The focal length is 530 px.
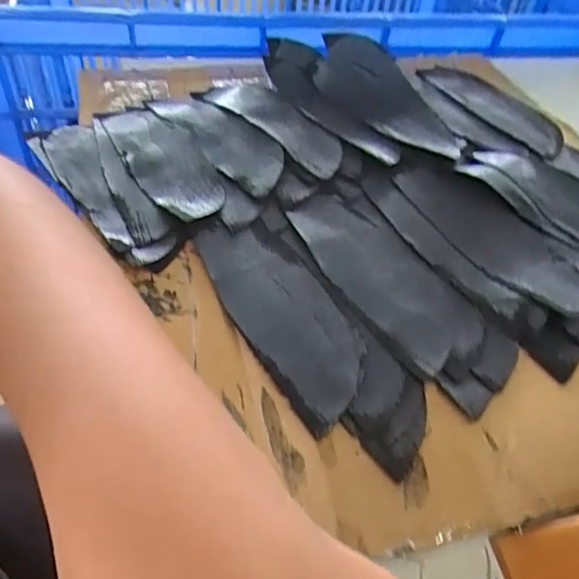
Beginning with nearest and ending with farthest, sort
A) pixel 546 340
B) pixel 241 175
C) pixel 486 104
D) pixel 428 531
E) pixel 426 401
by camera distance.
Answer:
pixel 428 531
pixel 426 401
pixel 546 340
pixel 241 175
pixel 486 104

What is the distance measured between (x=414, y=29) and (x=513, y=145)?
0.620ft

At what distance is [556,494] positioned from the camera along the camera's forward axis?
0.673ft

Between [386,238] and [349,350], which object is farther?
[386,238]

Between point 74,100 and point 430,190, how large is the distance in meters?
0.339

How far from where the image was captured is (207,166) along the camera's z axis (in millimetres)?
331

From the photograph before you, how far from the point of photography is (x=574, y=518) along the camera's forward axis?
200 millimetres

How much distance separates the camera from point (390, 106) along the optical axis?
384 mm

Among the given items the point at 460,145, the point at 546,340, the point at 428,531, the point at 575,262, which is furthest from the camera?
the point at 460,145

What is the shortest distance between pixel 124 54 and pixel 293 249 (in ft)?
0.978

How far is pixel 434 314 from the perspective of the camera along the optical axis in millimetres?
260

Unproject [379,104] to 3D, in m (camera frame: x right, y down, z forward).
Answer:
(0.064, -0.131, 0.379)

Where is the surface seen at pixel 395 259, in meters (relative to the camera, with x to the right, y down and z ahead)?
(0.057, -0.016, 0.286)

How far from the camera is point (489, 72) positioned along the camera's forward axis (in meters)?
0.452

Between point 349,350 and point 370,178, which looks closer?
point 349,350

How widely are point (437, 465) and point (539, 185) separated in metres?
0.211

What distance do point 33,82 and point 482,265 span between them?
0.405 metres

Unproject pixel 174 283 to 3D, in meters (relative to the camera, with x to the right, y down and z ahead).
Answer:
(-0.058, -0.003, 0.266)

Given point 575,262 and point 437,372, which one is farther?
point 575,262

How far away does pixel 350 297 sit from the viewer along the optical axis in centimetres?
26.3

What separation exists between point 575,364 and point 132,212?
238mm

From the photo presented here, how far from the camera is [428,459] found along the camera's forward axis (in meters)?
0.210

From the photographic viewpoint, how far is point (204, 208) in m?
0.296
